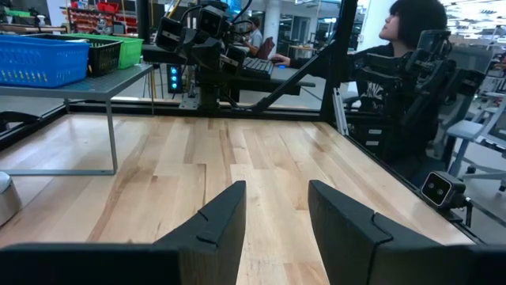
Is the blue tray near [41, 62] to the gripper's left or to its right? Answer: left
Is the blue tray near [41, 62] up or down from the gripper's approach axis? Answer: up
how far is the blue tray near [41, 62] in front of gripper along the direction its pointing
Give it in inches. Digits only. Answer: 10.2
